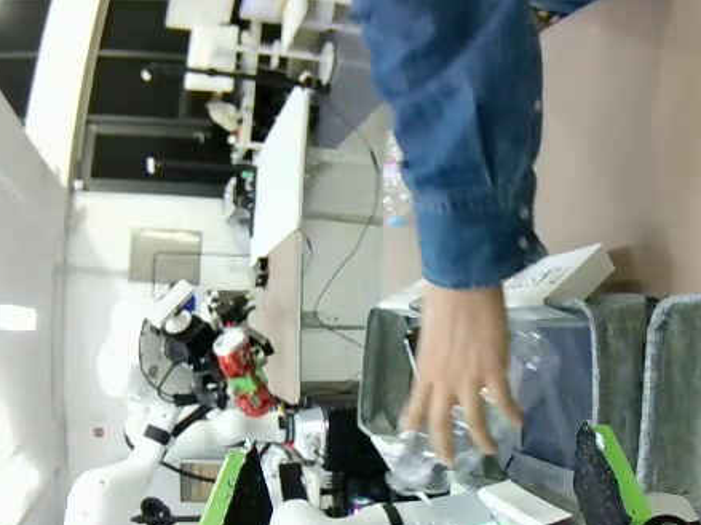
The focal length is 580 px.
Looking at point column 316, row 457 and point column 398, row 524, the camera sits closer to point column 398, row 524.
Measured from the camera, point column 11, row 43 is 17.1 feet away.
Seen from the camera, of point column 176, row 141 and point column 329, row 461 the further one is point column 176, row 141.
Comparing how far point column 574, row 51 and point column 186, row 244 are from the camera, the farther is point column 186, row 244.
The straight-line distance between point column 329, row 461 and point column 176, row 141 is 16.3 feet.
